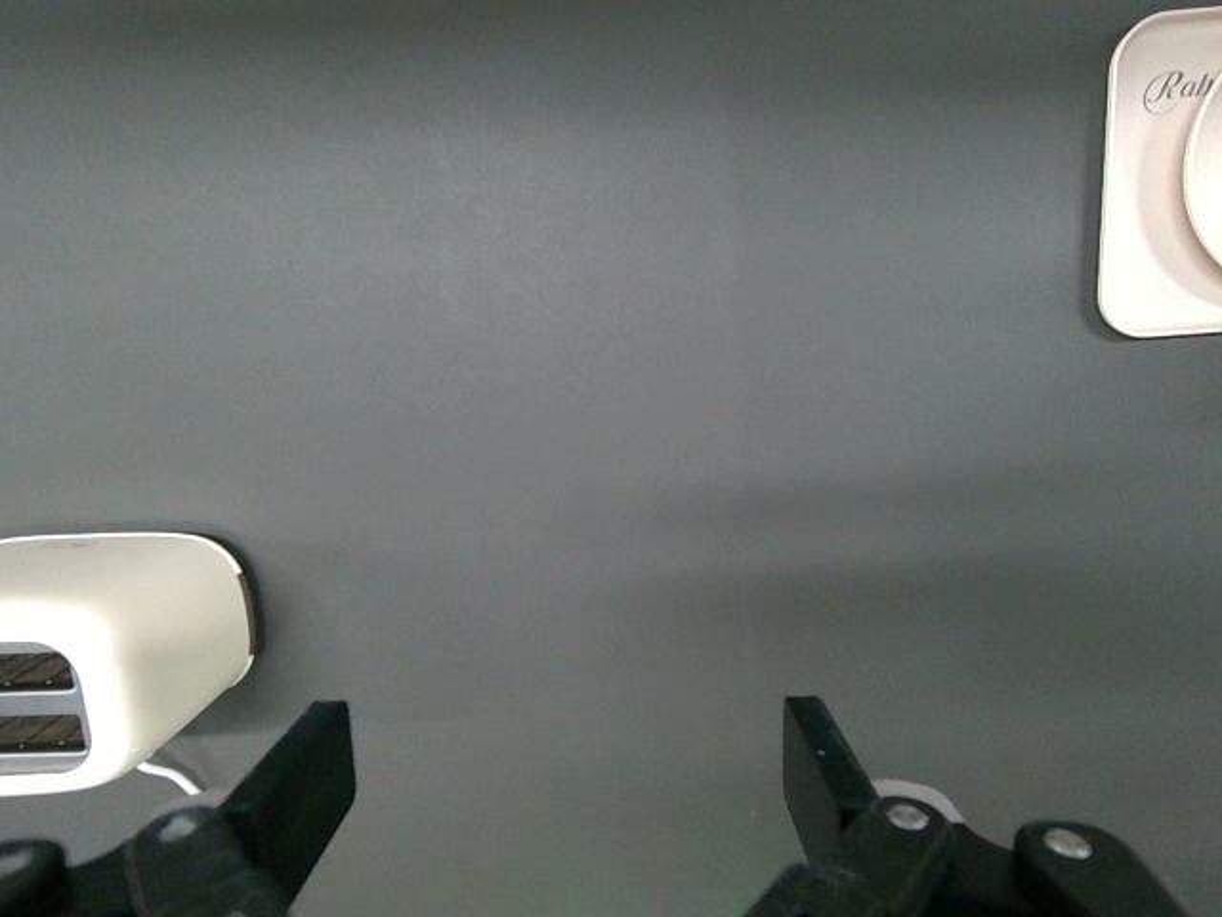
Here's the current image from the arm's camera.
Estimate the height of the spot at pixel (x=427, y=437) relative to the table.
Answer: 0.000 metres
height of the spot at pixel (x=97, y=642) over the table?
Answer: 0.161 metres
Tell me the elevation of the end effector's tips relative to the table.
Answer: 0.412 metres
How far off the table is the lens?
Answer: 0.562 metres
